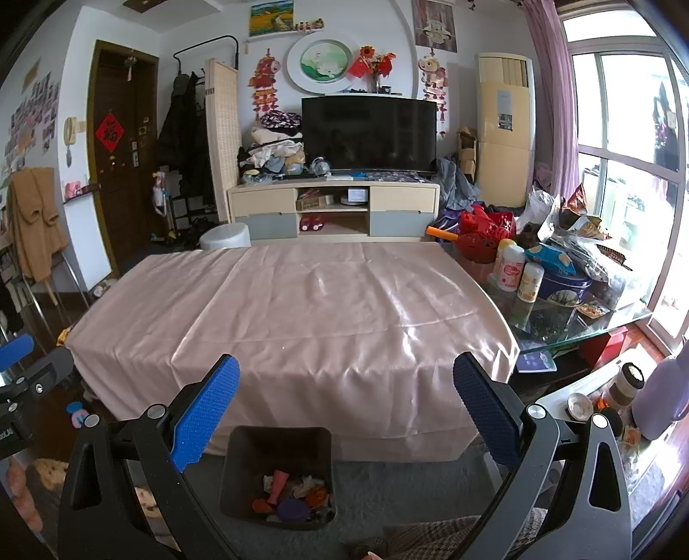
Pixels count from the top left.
Prompt: The point at (x=218, y=236) closer than the point at (x=305, y=133)? Answer yes or no.
Response: Yes.

Prompt: Give me the depth of the point at (x=370, y=387).
Response: About 38cm.

Prompt: What margin of depth does the point at (x=383, y=227) have over the point at (x=417, y=395)?
Response: About 142cm.

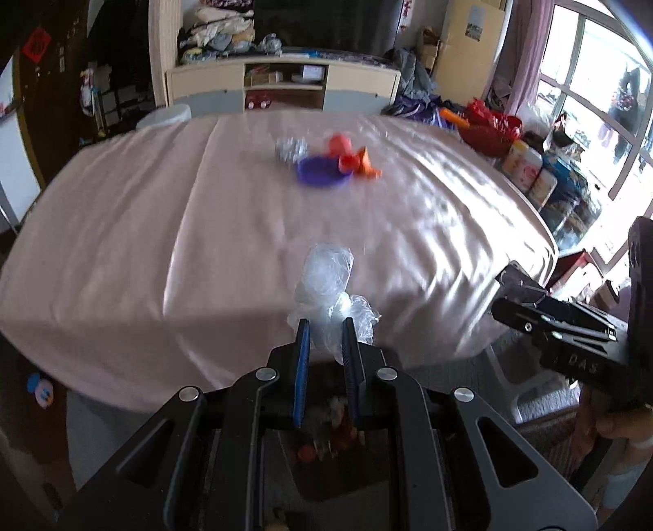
Prompt: The point at (x=492, y=388) closer than the point at (x=263, y=163)? Answer yes or no.
Response: No.

Prompt: Give me the depth of the point at (x=242, y=96).
Response: About 123cm.

Prompt: What margin of depth does the point at (x=429, y=66) have over the point at (x=266, y=184)?
Response: About 103cm.

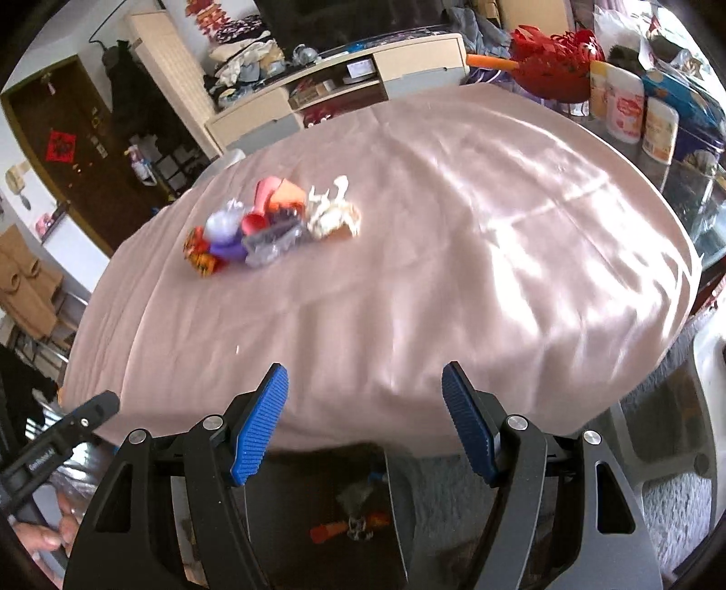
Prompt: The point at (x=307, y=241) closer than the point at (x=417, y=377)? Answer yes or no.
Response: No.

Prompt: Give me the depth of the point at (x=204, y=297).
Response: About 26cm.

Prompt: What margin of depth does the point at (x=242, y=157) have over the point at (x=392, y=347)?
Response: About 105cm.

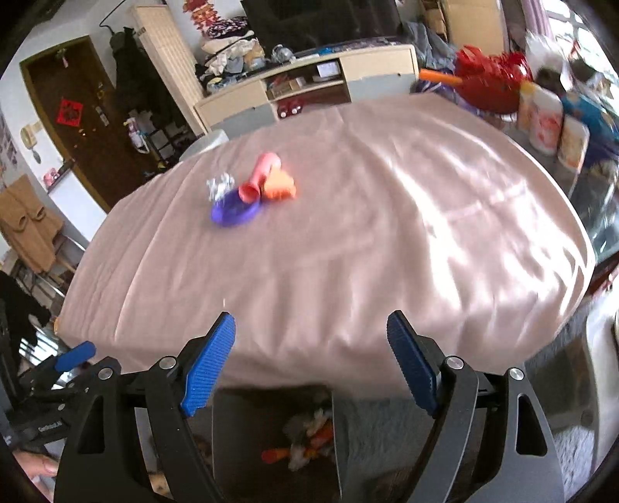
Prompt: The point at (x=272, y=251) closer than the point at (x=272, y=199)? Answer yes or no.
Response: Yes.

Prompt: Give me the depth of the point at (x=490, y=130).
Response: About 26cm.

Prompt: What margin of depth does the point at (x=122, y=130) have over the point at (x=173, y=76)?
Response: About 50cm.

